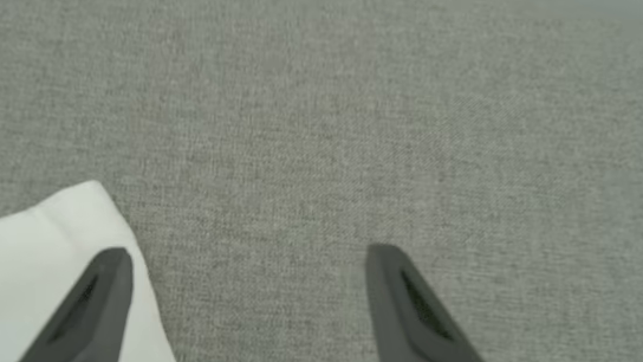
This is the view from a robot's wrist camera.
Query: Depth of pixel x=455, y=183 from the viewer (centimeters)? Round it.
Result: Somewhere near 20cm.
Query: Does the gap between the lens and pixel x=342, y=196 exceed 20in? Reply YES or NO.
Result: NO.
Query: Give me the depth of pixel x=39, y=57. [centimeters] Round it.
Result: I'd say 17cm.
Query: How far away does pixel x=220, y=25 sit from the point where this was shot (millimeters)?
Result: It's about 202mm away.
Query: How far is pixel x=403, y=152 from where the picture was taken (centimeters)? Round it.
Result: Approximately 20cm.
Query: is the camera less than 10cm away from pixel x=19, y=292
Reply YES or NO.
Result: NO.
